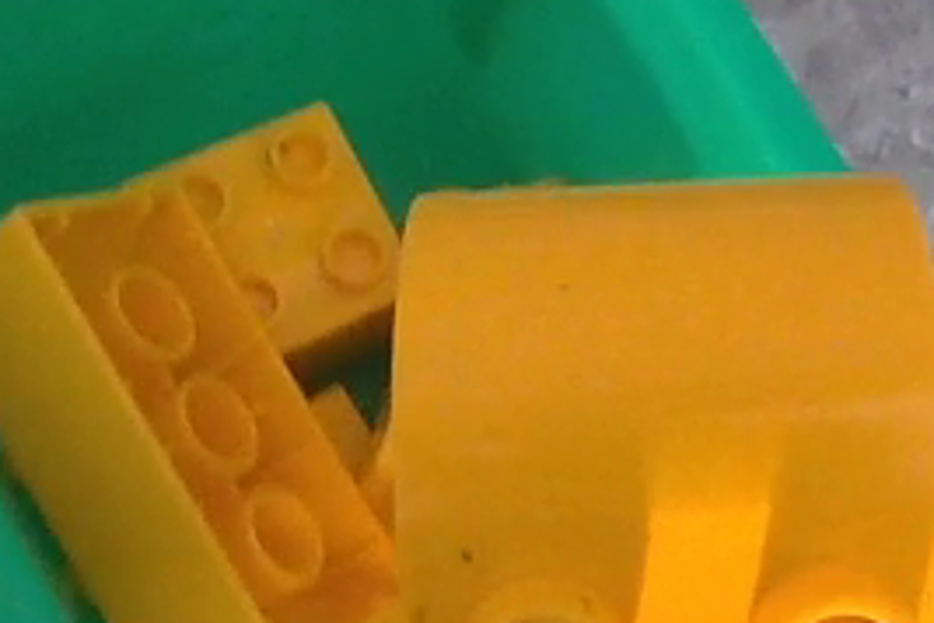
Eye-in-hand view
<question>If my eyes are on the yellow lego at pixel (292, 215) and I'm where the camera is, should I glance right or left to spot the yellow-orange studded plastic brick at pixel (673, 404)?</question>
<answer>right</answer>
<question>Taking error as where the robot ended minus where it should be, in image x increasing rightward: if it should be at the yellow-orange studded plastic brick at pixel (673, 404) but ended at the yellow lego at pixel (292, 215), is the error negative or positive?</question>
<answer>negative</answer>
<question>Suppose a laser rangefinder on the camera measures both. Which reflection returns later, the yellow-orange studded plastic brick at pixel (673, 404) or the yellow lego at pixel (292, 215)?</question>
<answer>the yellow lego</answer>
<question>Imagine walking toward the camera from a point far beyond both objects along its line of sight. Which would you reach first, the yellow lego at pixel (292, 215) or the yellow-orange studded plastic brick at pixel (673, 404)?</question>
<answer>the yellow lego</answer>
